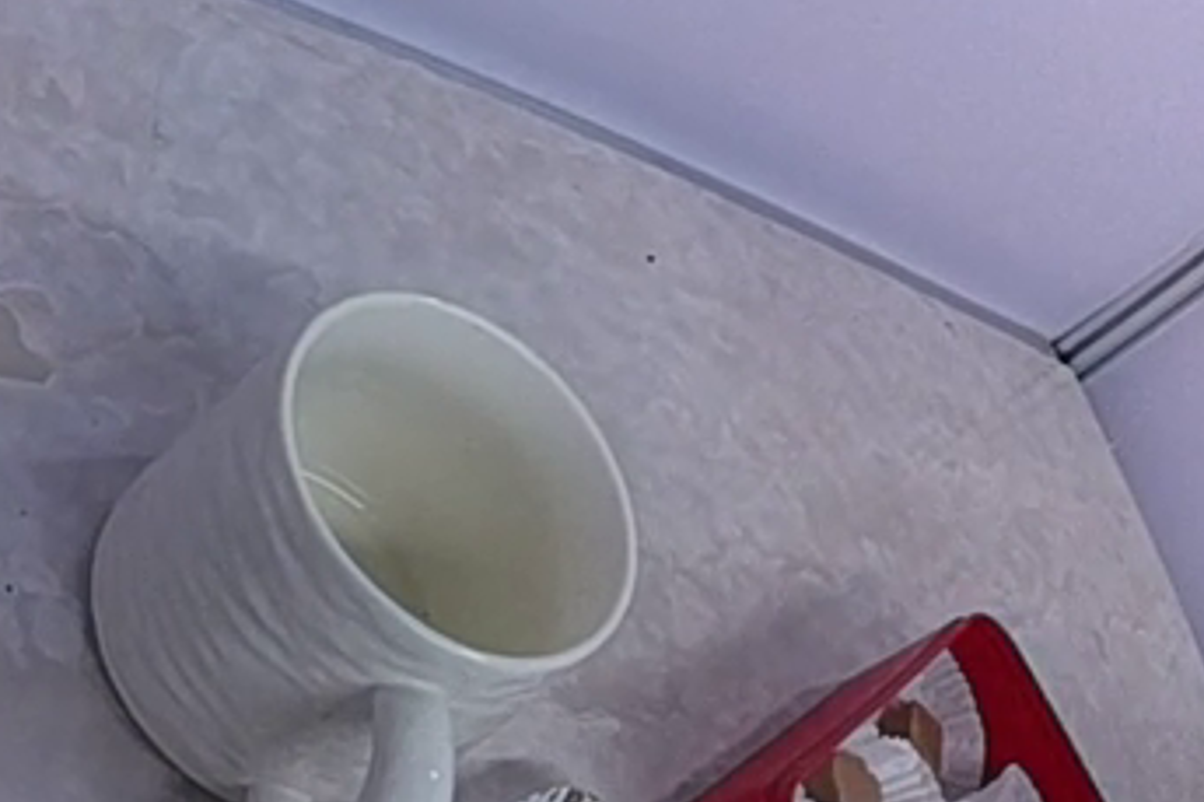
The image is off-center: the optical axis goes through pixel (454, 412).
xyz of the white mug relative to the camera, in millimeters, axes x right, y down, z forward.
[-15, 30, 308]

